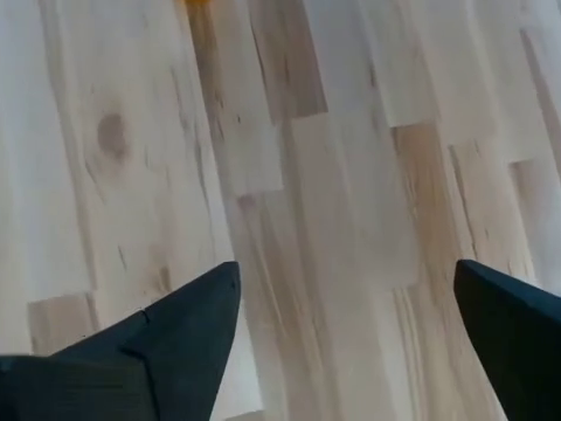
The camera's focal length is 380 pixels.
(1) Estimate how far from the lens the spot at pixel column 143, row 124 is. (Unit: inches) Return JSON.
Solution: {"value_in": 11}
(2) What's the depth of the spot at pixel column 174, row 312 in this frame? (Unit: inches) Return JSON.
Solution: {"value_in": 3}
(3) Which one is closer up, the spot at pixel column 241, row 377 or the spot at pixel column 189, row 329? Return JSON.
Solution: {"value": "spot at pixel column 189, row 329"}
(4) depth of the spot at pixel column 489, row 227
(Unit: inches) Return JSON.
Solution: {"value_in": 11}
